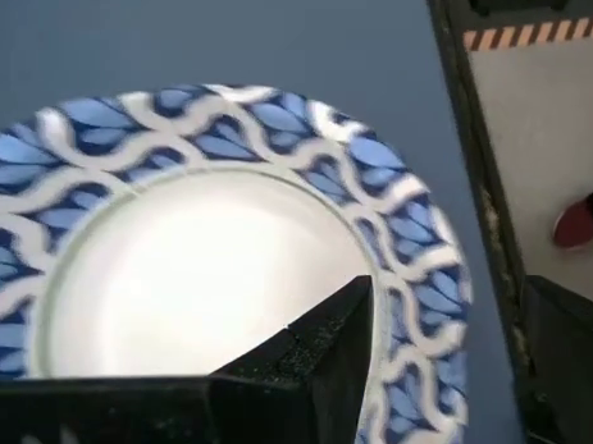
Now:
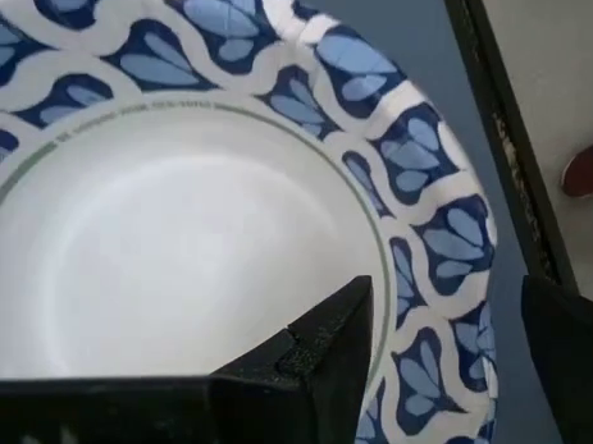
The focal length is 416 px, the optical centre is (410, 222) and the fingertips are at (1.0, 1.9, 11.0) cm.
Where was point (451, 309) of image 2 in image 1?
[433, 349]
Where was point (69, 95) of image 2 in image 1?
[152, 160]
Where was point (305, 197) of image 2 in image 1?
[320, 246]
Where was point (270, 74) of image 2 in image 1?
[308, 157]
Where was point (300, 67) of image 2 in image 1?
[331, 156]
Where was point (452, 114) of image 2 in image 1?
[441, 190]
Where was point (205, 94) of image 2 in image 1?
[255, 165]
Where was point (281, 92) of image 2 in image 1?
[314, 170]
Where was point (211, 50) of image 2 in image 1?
[267, 138]
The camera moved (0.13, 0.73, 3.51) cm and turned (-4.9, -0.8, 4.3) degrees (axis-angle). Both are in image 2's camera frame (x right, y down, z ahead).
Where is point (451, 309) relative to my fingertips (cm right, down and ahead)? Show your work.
Same point in image 1: (433, 349)
Lens distortion: small
Corrected for the turn = (433, 349) rotated by (4.9, 0.8, -4.3) degrees = (446, 309)
Parallax in x = 446 − 451 = -5 px, too small to triangulate
Estimated depth ≈ 11.2 cm
Right of the camera = (x − centre x) × depth / focal length = (451 − 410) × 11.2 / 416 = 1.1 cm
Down from the camera = (y − centre y) × depth / focal length = (309 − 222) × 11.2 / 416 = 2.3 cm
From the fingertips = (right, down, depth) − fingertips = (1.1, 2.3, 11.2) − (1.0, 1.9, 11.0) = (0.1, 0.4, 0.2) cm
Would the fingertips close on that exact spot? yes
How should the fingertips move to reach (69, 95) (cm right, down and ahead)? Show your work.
Same point in image 1: (152, 160)
Lens distortion: small
Corrected for the turn = (152, 160) rotated by (4.9, 0.8, -4.3) degrees = (151, 143)
Parallax in x = 151 − 69 = 82 px
Pixels from centre = 151 − 410 = -259 px
Depth = (focal length × move right − pixels from centre × move ahead) / parallax = (416 × 0.13 − (-259) × 3.51) / 82 = (54.08 − (-909.09)) / 82 = 963.17 / 82 = 11.7 cm
Right of the camera = (x − centre x) × depth / focal length = (69 − 410) × 11.7 / 416 = -9.6 cm
Down from the camera = (y − centre y) × depth / focal length = (95 − 222) × 11.7 / 416 = -3.6 cm
From the fingertips = (right, down, depth) − fingertips = (-9.6, -3.6, 11.7) − (1.0, 1.9, 11.0) = (-10.6, -5.5, 0.7) cm
Would the fingertips close on that exact spot? no
